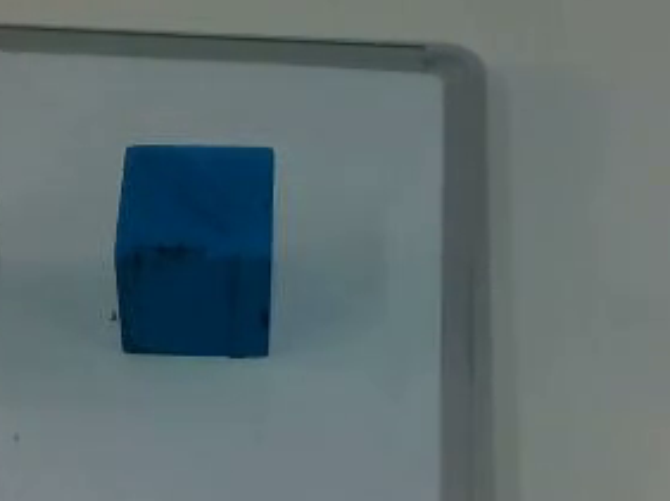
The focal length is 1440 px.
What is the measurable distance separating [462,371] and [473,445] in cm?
3.0

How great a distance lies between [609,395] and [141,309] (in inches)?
6.02

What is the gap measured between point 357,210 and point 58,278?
11.0cm

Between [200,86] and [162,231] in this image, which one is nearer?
[162,231]

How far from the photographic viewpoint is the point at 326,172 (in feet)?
1.766

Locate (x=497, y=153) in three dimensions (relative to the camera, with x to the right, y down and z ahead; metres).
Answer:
(0.061, -0.036, 0.552)

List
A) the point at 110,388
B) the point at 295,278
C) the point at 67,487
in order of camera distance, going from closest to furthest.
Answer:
the point at 67,487
the point at 110,388
the point at 295,278

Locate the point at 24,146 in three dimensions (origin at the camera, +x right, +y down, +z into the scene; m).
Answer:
(-0.117, -0.039, 0.544)

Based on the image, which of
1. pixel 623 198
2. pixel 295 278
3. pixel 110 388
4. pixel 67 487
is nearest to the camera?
pixel 67 487

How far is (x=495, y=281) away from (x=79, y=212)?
0.150 meters

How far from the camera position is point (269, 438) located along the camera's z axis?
450mm

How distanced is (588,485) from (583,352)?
0.055 meters

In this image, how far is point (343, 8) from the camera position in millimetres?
614

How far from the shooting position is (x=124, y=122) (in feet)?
1.821

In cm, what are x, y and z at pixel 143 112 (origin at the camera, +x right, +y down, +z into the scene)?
(-7.4, -5.3, 55.9)

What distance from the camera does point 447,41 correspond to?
60.1cm

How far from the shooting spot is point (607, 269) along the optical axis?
510 millimetres

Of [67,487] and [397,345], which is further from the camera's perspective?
[397,345]

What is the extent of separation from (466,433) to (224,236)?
99mm

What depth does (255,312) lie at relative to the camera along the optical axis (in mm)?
457

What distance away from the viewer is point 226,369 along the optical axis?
18.49 inches

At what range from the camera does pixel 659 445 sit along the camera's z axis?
45.6cm

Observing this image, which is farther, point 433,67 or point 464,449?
point 433,67
